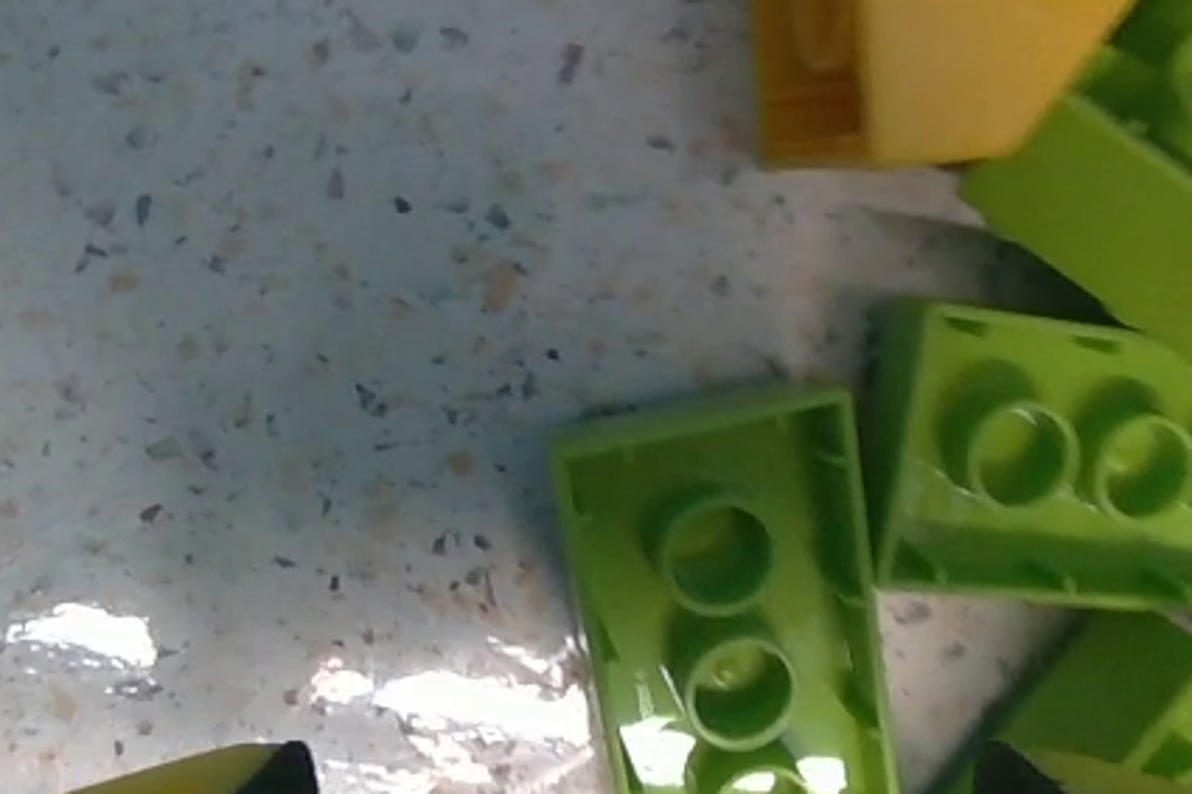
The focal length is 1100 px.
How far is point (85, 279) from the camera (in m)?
0.110
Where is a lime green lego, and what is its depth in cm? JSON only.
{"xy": [716, 531], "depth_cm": 11.9}
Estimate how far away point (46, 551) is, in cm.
11.4
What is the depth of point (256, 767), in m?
0.082
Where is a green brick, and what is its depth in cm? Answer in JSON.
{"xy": [1131, 691], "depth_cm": 12.3}
